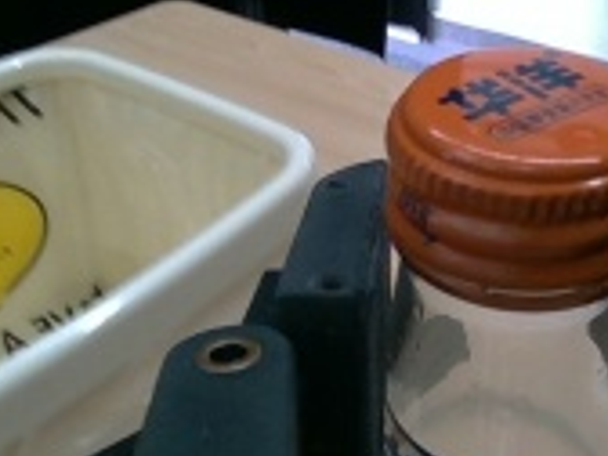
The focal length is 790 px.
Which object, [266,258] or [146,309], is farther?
[266,258]

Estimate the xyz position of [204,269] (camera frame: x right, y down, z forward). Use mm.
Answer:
(-26, 11, 222)

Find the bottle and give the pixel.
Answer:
(522, 291)

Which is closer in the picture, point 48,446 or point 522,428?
point 522,428

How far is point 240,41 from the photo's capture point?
705mm

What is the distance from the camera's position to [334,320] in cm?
7.5

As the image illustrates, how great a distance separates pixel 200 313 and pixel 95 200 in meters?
0.157

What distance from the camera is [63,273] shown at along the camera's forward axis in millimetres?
383

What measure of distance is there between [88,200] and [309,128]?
0.228 m

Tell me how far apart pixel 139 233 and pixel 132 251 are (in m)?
0.014

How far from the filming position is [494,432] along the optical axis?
0.079m

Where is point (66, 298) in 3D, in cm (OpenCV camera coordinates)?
(-10.7, 3.2, 39.0)

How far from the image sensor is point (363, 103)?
23.38 inches

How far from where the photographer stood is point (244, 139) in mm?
281

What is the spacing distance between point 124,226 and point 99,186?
0.068 feet

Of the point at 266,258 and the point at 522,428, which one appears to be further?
the point at 266,258

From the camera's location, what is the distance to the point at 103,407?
0.218 m

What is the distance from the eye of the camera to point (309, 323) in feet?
0.248
